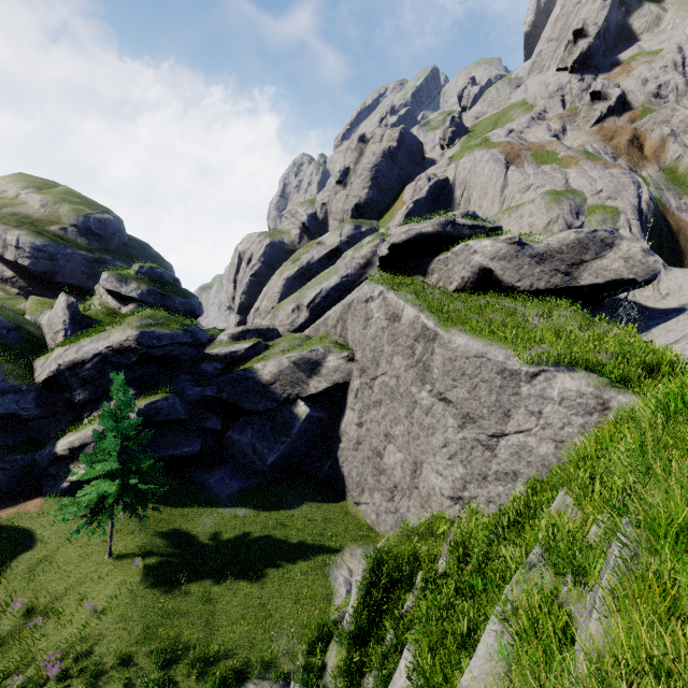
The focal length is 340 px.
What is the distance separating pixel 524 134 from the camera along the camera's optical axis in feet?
176

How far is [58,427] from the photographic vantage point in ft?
86.2

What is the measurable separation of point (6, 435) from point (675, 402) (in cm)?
3793

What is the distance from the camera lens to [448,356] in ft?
63.9

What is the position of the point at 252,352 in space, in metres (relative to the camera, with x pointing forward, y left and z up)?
(32.72, 8.74, -0.77)

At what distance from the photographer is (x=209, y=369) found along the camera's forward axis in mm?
27766

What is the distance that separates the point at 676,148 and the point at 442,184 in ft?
97.5

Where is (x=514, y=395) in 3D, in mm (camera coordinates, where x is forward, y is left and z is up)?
(15922, -7886, -2363)

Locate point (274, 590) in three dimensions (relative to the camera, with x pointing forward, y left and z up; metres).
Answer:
(19.17, 3.86, -13.75)

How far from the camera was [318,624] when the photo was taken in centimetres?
1461

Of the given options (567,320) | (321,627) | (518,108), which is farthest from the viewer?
(518,108)

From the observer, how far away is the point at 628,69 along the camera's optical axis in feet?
195

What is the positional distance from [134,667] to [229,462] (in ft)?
60.2

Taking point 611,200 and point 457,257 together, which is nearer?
point 457,257

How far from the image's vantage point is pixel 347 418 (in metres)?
30.0

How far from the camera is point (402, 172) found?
68.1 m

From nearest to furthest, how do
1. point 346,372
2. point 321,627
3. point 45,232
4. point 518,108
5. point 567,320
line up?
point 321,627, point 567,320, point 346,372, point 45,232, point 518,108

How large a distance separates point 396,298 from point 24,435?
101ft

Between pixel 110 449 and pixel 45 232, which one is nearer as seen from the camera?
pixel 110 449

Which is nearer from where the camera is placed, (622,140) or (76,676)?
(76,676)

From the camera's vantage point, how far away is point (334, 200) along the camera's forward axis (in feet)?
221

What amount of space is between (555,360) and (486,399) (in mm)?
3598

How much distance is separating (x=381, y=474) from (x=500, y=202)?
123 ft
